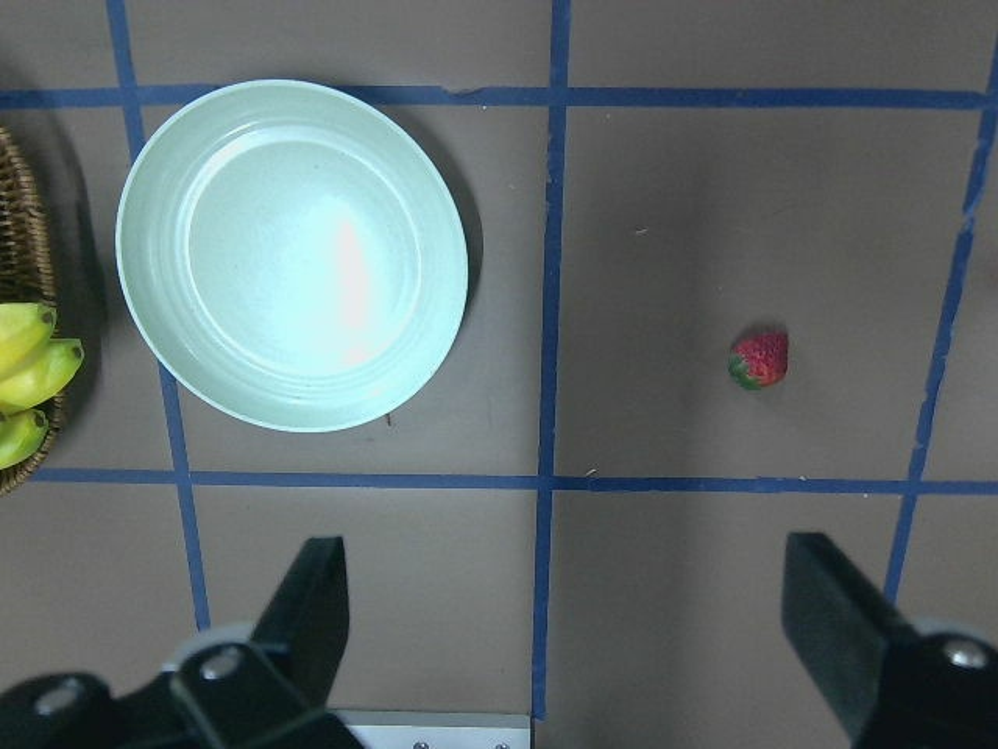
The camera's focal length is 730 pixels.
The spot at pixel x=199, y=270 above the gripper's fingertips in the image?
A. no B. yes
B

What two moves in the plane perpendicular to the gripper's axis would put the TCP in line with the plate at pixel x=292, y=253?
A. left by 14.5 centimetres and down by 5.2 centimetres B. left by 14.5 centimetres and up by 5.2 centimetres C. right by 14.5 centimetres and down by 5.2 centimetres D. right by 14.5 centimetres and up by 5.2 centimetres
B

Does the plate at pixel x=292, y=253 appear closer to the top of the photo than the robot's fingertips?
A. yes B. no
A

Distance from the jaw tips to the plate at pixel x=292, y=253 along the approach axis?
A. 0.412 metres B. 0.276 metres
B

